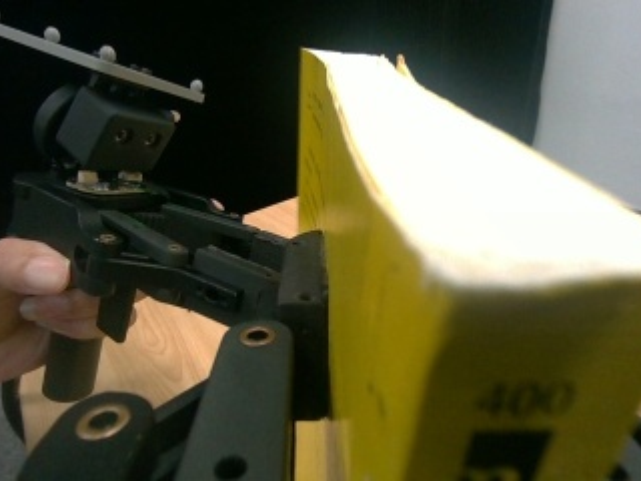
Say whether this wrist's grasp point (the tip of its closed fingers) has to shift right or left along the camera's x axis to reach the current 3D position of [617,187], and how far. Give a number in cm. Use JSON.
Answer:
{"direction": "right", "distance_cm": 116.1}

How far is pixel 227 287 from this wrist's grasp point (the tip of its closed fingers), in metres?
0.058

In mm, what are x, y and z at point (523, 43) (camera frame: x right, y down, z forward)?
(640, -621, 1361)

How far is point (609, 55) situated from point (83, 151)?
194.2cm

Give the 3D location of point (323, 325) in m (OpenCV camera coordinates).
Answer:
(0.001, 0.018, 0.091)

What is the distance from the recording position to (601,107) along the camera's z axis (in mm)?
1667

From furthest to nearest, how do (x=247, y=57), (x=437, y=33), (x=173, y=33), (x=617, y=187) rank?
(x=617, y=187), (x=437, y=33), (x=247, y=57), (x=173, y=33)

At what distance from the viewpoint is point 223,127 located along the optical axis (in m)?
1.248

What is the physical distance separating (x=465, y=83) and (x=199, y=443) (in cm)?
165.7

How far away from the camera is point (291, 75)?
4.387 ft

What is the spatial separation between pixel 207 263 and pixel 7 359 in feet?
0.455

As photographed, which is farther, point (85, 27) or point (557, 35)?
point (557, 35)

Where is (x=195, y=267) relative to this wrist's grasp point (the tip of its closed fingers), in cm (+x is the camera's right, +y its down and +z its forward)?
(-5.4, 0.3, 4.6)

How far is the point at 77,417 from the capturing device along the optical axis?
0.063 metres

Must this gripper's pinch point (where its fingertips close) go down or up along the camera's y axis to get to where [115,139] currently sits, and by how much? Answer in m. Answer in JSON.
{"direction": "up", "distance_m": 0.052}

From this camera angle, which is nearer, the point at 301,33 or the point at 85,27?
the point at 85,27

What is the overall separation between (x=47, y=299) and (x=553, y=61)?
6.753 ft

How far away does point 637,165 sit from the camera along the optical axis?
5.326ft

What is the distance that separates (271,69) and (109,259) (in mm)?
1244

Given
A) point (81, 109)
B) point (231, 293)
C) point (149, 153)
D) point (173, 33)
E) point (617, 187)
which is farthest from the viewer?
point (617, 187)

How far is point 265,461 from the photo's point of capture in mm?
53

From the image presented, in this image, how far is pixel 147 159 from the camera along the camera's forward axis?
225 mm

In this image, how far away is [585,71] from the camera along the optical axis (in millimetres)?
1677

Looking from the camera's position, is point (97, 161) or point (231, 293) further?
point (97, 161)

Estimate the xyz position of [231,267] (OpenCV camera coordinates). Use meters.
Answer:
(-0.031, 0.009, 0.153)

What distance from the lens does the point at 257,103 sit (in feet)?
4.249

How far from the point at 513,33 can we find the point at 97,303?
1528mm
